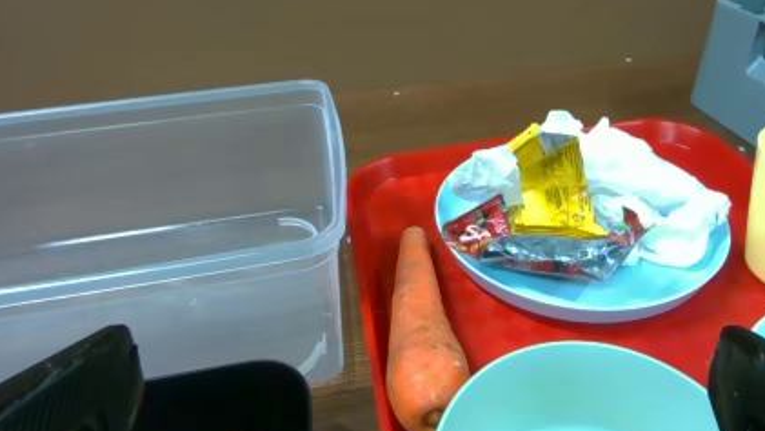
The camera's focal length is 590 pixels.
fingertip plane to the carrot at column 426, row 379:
11.3 cm
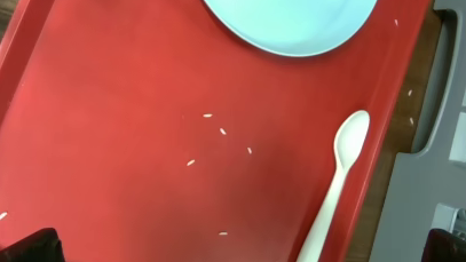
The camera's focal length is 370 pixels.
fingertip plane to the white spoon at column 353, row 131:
22.1 cm
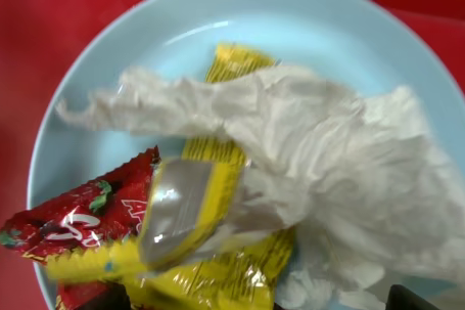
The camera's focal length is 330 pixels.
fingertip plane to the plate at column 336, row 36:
9.5 cm
